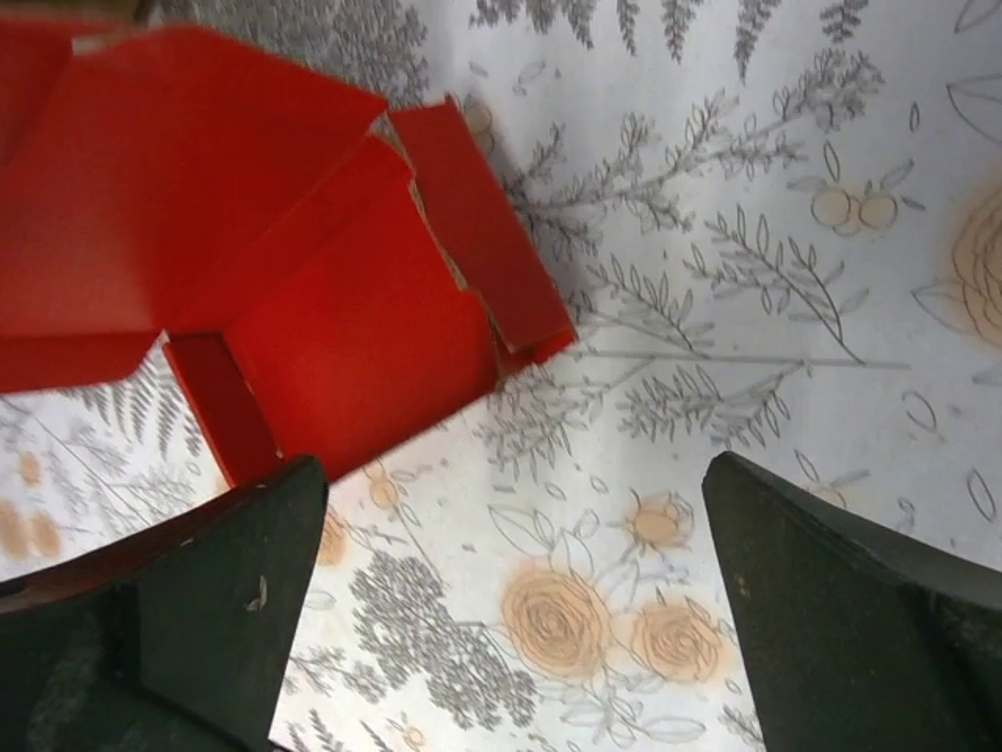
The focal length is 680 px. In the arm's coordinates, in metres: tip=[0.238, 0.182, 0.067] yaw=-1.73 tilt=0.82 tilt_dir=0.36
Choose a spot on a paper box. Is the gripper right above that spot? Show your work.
Paper box: at (136, 187)
Where the gripper would land: (615, 410)
Offset right in the image: about -0.097 m
Offset up in the image: about 0.062 m
Image right, in the arm's axes = (cos(yaw), sin(yaw)) = (cos(-1.73), sin(-1.73)) = (-0.159, -0.987)
Image up, in the arm's axes = (-sin(yaw), cos(yaw)) = (0.987, -0.159)
Move = offset right * image right + offset up * image up = -0.097 * (-0.159, -0.987) + 0.062 * (0.987, -0.159) = (0.077, 0.086) m
Goal = tip + move = (0.238, 0.182) + (0.077, 0.086) = (0.315, 0.268) m
Distance to move = sqrt(0.077^2 + 0.086^2) = 0.115 m
Lined up (within 0.02 m)? 0.115 >= 0.02, so no
